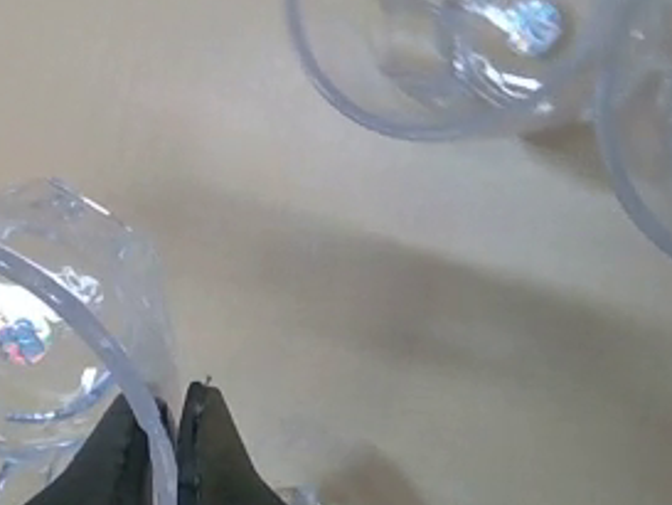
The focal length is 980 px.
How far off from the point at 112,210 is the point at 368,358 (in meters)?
0.10

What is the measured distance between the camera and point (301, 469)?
0.900 ft

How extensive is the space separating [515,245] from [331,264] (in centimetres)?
5.1

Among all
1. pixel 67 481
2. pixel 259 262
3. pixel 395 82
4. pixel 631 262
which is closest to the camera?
pixel 67 481

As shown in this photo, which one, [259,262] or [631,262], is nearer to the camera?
[631,262]

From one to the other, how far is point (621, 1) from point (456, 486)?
123mm

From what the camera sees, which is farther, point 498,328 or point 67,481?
point 498,328

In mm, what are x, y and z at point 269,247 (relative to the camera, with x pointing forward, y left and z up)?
(279, 20, 1)

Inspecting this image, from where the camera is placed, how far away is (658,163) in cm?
23.2

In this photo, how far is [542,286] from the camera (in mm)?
244

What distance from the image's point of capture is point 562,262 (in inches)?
9.53

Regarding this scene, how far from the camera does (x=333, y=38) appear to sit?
10.57 inches

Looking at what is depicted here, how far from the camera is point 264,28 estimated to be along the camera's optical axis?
11.00 inches

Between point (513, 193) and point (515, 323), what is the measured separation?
0.105 ft

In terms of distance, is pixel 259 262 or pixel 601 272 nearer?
pixel 601 272

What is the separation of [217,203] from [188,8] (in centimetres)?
6.0

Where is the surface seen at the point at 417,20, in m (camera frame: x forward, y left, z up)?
(0.257, -0.020, 0.059)

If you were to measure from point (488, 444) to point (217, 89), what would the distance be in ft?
0.41

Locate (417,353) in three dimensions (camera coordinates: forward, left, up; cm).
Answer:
(25.9, -2.1, -2.6)

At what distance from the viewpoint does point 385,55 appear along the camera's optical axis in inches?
10.27

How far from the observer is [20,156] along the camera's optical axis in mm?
323

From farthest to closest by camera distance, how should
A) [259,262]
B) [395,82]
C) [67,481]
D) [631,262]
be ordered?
1. [259,262]
2. [395,82]
3. [631,262]
4. [67,481]

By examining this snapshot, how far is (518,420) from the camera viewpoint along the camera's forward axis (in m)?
0.25
